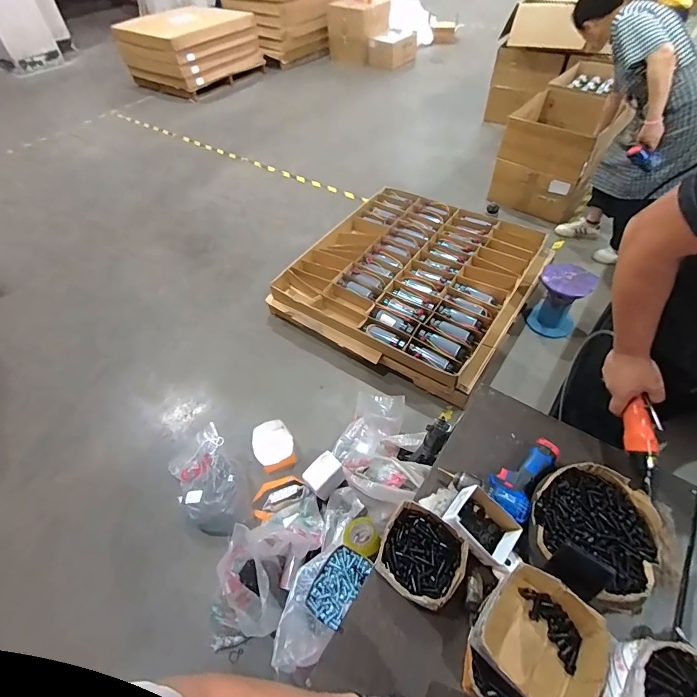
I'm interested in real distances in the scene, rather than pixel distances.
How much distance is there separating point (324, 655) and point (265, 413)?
1.185m

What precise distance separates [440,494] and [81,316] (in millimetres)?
2274

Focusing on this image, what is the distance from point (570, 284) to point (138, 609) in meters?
2.133

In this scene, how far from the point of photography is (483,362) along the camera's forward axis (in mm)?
1710

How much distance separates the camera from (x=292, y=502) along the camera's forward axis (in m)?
1.419

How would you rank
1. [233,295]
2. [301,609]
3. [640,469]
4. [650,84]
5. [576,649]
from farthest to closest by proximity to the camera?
[233,295] → [650,84] → [301,609] → [640,469] → [576,649]

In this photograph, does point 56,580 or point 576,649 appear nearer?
point 576,649

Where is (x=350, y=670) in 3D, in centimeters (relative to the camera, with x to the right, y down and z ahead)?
(0.3, 54.8, 66.3)

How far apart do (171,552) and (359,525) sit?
28.86 inches

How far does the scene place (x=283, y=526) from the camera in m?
1.335

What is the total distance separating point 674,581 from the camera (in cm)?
73.5

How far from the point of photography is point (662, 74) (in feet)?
5.099

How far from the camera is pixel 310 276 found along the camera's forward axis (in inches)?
78.53

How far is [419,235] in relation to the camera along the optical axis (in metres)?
2.165

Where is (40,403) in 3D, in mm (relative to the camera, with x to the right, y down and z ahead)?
(-1407, 251, 1780)

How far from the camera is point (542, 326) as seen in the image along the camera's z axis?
6.303 ft

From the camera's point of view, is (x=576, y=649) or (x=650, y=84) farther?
(x=650, y=84)

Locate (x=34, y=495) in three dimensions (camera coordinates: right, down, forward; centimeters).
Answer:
(-118.6, 55.6, 147.4)

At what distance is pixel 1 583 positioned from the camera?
131.4cm

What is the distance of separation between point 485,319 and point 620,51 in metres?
1.250

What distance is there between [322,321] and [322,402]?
392 mm

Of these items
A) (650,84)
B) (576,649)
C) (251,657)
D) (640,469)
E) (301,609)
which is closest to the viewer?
(576,649)

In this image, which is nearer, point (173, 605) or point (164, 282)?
point (173, 605)
